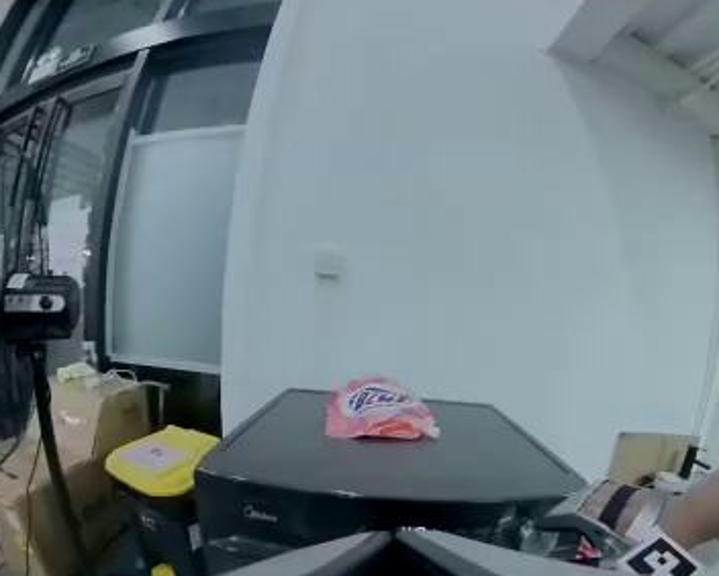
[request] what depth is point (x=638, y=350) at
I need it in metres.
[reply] Close to 0.997 metres.
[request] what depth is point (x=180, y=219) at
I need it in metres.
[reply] Close to 1.515 metres.
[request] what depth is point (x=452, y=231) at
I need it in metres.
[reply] Close to 1.092 metres.
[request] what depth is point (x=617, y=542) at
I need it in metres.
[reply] Close to 0.166 metres.
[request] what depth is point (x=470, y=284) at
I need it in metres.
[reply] Close to 1.069 metres.
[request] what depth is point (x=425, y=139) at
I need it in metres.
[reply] Close to 1.131 metres.
